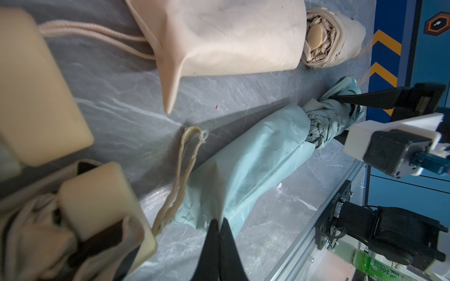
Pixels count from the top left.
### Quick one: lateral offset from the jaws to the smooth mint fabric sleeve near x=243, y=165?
right by 1.8 cm

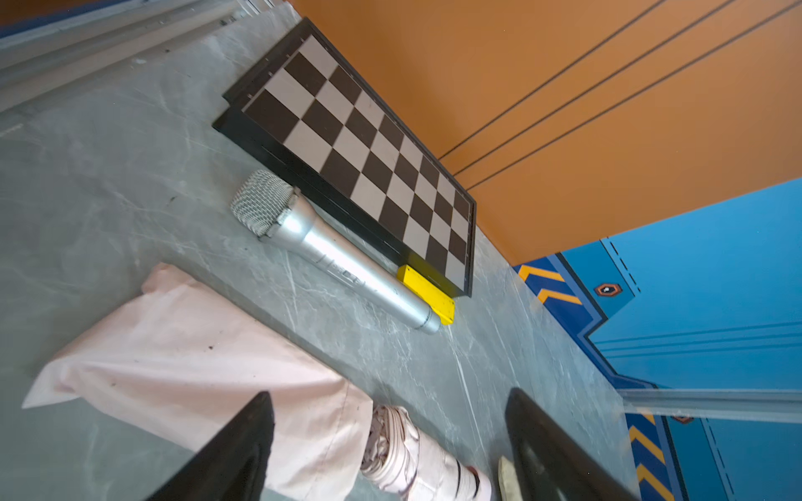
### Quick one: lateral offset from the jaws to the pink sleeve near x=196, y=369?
left by 11.7 cm

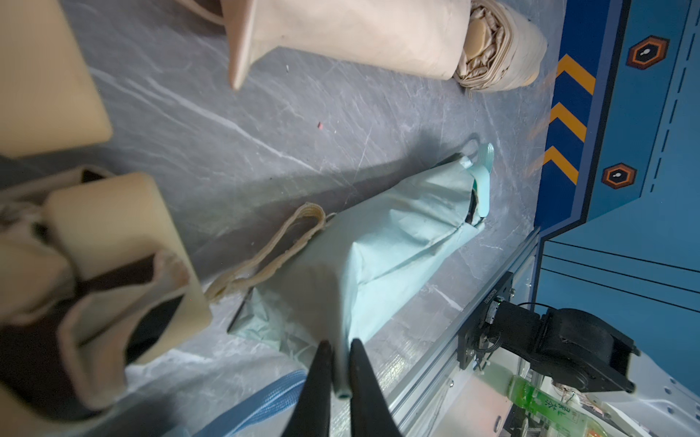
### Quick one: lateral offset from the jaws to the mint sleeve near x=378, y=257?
right by 1.8 cm

